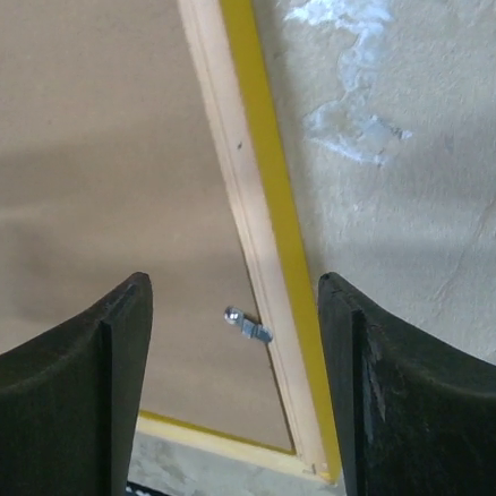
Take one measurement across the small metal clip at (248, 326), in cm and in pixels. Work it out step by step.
Actual size ≈ 2.3 cm
Edges: (226, 311), (269, 341)
Size in pixels = sqrt((269 - 226)^2 + (341 - 311)^2) = 52 px
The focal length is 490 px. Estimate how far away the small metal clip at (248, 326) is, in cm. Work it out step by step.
Distance = focal length * actual size / size in pixels = 490 * 2.3 / 52 = 21.7 cm
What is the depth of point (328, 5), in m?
0.151
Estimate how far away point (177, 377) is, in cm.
25.1
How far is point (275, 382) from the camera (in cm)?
21.5
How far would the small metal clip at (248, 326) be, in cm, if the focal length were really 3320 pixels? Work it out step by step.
Distance = focal length * actual size / size in pixels = 3320 * 2.3 / 52 = 146.8 cm
